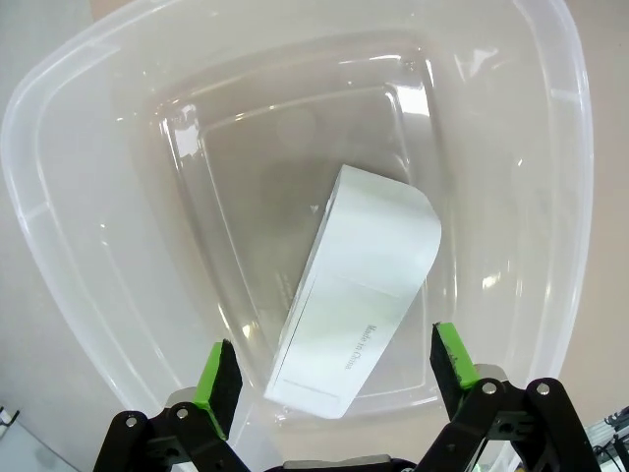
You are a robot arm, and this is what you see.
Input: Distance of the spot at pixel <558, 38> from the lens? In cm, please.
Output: 15 centimeters.
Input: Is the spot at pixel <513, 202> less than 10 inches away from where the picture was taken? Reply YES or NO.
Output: YES.
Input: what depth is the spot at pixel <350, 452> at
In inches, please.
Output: 13 inches.
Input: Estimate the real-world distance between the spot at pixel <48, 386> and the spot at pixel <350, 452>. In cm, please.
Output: 38 centimeters.
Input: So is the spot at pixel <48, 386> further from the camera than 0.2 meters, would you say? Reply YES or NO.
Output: YES.
